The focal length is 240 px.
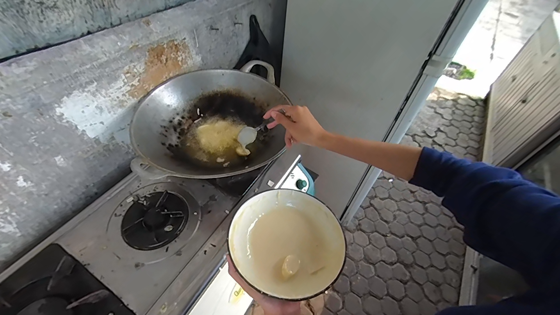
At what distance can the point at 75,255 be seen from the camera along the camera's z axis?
49.6cm

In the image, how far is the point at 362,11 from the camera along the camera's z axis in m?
0.735

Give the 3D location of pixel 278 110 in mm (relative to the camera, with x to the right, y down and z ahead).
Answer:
(-3, -91, 475)

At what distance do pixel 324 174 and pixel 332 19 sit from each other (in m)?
0.695

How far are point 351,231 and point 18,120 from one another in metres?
1.514

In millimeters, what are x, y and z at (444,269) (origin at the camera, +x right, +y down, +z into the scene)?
(949, 649, 1413)

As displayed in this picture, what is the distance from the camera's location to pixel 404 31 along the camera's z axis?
0.681m

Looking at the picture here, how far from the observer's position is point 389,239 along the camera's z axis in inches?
59.75

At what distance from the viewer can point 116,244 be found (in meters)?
0.518

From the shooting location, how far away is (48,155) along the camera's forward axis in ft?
1.640

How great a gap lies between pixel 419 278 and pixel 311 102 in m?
1.184

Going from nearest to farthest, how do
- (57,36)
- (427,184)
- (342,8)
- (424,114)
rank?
(427,184) → (57,36) → (342,8) → (424,114)

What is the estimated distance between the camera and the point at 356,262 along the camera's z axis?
1405mm

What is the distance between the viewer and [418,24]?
64.9 cm

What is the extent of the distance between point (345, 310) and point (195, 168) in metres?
1.151

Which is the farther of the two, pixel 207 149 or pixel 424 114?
pixel 424 114

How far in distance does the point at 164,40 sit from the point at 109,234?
466mm

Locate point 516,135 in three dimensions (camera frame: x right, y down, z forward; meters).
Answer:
(1.546, -0.147, 1.600)

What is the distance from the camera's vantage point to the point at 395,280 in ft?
4.467

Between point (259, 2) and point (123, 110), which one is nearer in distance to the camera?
point (123, 110)

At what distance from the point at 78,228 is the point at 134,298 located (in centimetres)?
21.1

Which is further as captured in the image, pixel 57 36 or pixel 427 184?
pixel 57 36

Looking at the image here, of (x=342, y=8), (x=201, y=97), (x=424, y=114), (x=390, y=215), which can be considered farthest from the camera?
(x=424, y=114)
